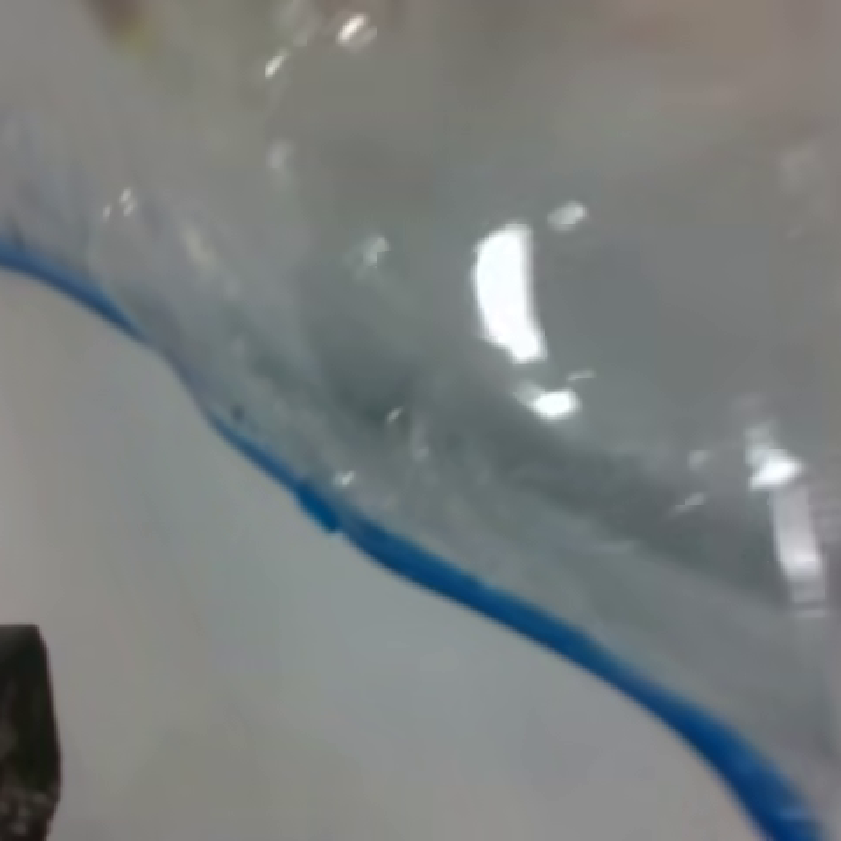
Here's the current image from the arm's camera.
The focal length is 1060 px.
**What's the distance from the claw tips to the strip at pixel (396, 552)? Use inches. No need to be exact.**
4 inches

